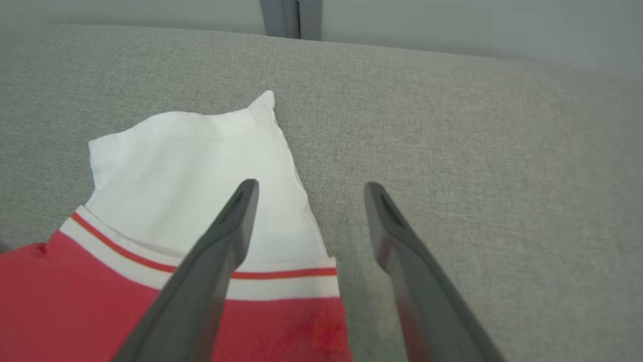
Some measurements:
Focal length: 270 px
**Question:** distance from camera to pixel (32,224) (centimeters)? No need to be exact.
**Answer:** approx. 15 centimeters

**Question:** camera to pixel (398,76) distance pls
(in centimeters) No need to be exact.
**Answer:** approx. 21 centimeters

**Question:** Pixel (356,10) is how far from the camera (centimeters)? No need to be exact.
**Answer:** approx. 45 centimeters

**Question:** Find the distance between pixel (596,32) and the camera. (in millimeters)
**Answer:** approx. 409 millimeters

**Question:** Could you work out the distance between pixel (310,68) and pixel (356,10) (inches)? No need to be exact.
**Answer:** approx. 13 inches

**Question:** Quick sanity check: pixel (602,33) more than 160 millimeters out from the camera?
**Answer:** yes

